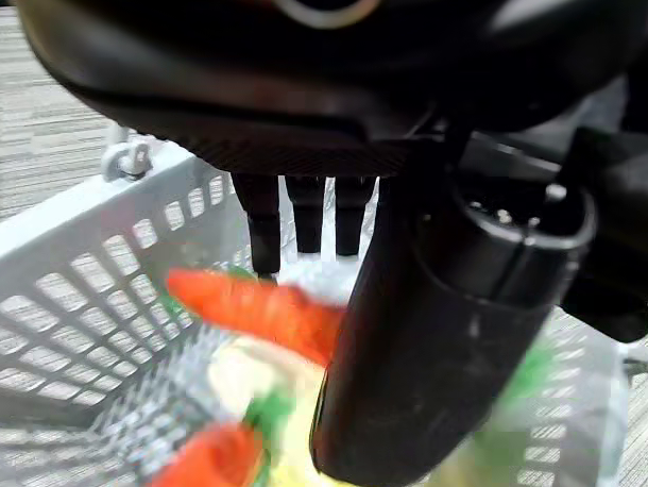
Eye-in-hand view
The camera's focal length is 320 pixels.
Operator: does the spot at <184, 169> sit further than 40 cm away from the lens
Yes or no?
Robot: no
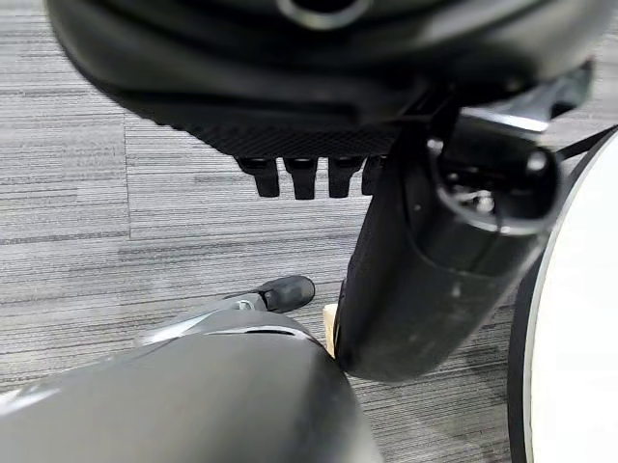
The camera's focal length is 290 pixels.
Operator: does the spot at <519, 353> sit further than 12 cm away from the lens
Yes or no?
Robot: yes
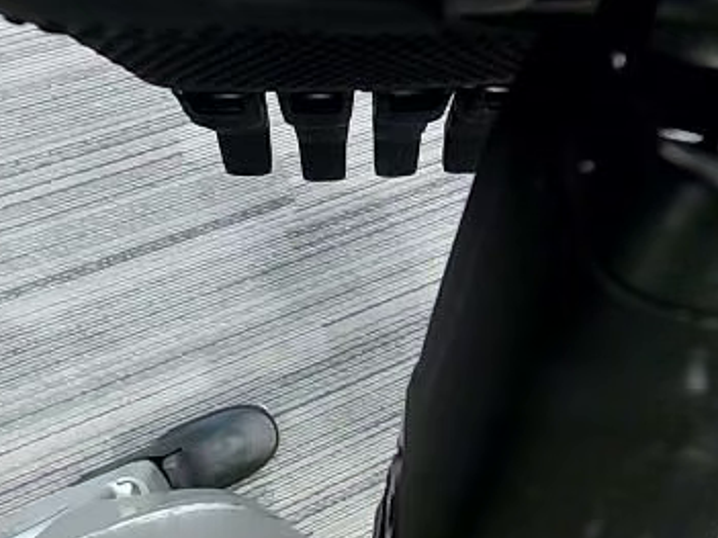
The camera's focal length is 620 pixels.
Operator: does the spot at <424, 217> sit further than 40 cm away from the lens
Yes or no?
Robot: yes
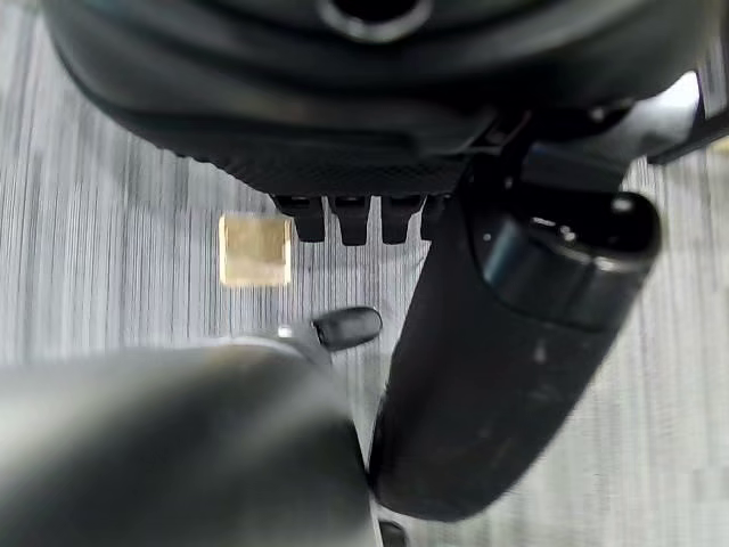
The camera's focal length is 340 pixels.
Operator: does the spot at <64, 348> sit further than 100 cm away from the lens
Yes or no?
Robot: no
